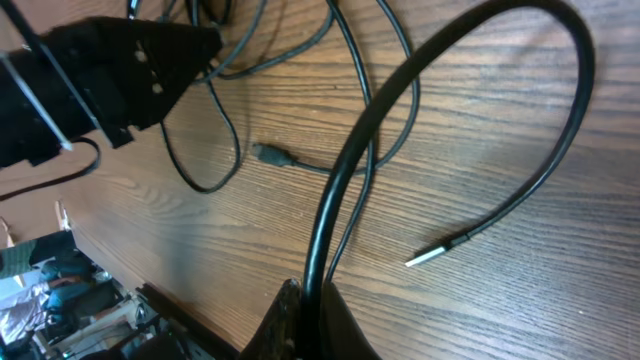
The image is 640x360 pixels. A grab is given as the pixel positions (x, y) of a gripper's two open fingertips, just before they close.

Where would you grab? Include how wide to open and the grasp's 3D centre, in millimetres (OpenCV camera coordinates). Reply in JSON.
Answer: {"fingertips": [[280, 136], [280, 175]], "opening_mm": 35, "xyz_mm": [-31, -18, 277]}

